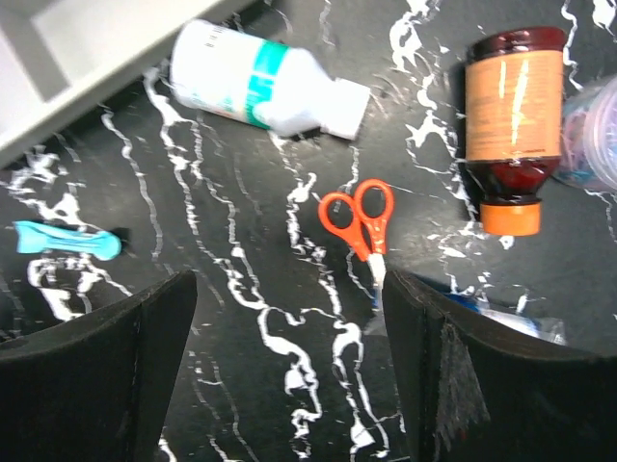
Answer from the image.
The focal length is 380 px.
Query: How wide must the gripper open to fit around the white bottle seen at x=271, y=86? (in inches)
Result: approx. 1.6 in
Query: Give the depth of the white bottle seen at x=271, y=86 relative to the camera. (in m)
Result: approx. 0.186 m
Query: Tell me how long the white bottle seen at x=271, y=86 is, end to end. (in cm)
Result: approx. 10.1 cm
